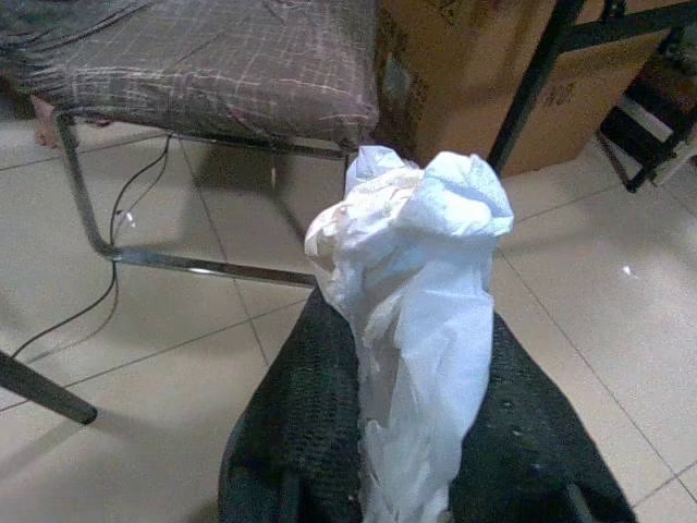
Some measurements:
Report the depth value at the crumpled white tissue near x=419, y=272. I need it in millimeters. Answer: 65
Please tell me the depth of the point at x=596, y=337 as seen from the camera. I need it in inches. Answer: 32.8
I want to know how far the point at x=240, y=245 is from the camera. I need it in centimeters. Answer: 86.3
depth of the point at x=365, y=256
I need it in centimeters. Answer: 6.6
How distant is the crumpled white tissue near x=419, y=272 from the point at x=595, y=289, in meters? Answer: 0.955
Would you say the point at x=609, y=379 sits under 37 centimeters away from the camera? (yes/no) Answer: no
